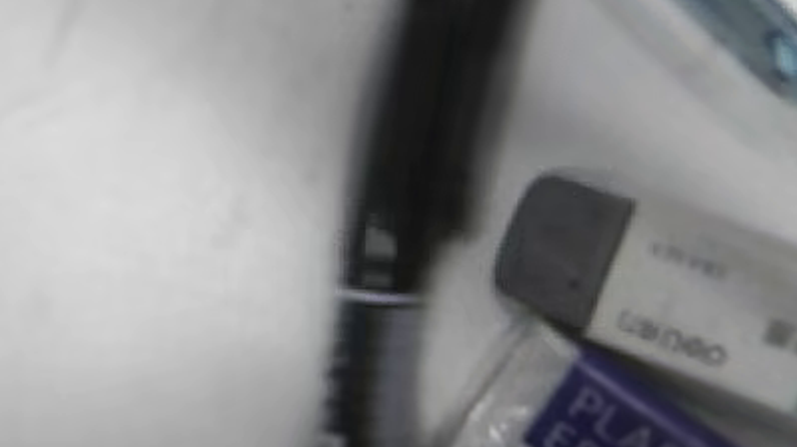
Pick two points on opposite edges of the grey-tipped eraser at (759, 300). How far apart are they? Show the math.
Physical size ≈ 1.7 cm
Endpoints: (725, 391), (782, 242)
Apparent size = √((782 − 725)² + (391 − 242)²) = 160 px
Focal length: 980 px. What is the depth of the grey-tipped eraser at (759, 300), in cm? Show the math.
Distance from the camera = focal length × physical size / apparent size = 980 × 1.7 / 160 = 10.4 cm
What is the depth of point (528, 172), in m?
0.11
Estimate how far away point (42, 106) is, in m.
0.11
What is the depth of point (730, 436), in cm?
11.3
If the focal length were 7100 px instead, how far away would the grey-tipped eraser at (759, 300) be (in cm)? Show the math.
Distance from the camera = focal length × physical size / apparent size = 7100 × 1.7 / 160 = 75.4 cm
